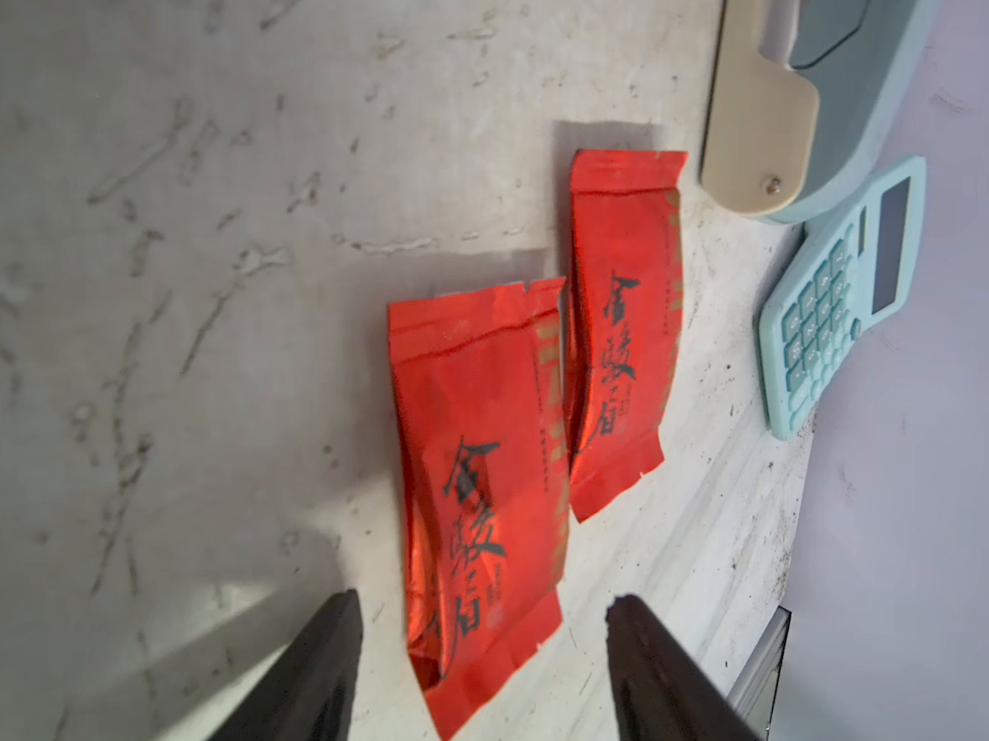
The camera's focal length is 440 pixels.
Q: If you had to point to where the calculator is, would you point right or left of centre?
A: right
Q: Is it false or true that the calculator lies on the side of the paler red pack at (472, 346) opposite the right?
A: false
Q: Would the paler red pack need a longer hook than the calculator to pull it in to the camera?
A: no
